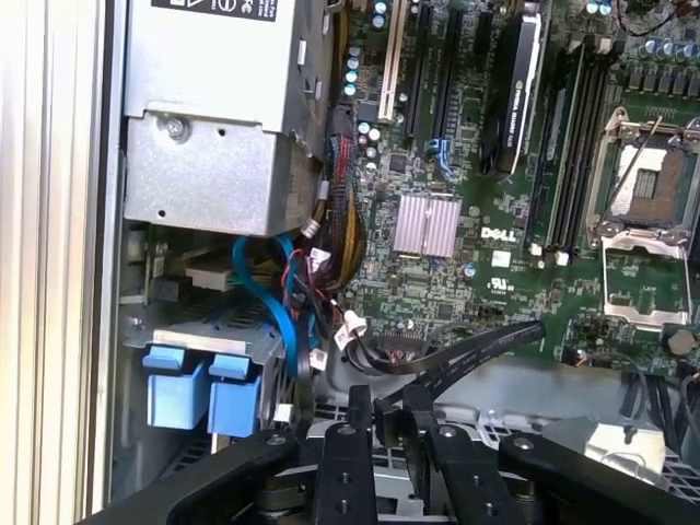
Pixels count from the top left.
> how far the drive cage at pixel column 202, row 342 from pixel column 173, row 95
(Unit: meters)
0.107
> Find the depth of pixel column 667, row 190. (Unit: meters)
0.310
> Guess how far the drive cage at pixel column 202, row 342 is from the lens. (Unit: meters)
0.199
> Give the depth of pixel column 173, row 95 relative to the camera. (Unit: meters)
0.174
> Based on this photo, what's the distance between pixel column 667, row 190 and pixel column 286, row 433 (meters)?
0.332
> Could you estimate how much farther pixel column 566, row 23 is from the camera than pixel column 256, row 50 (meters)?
0.119
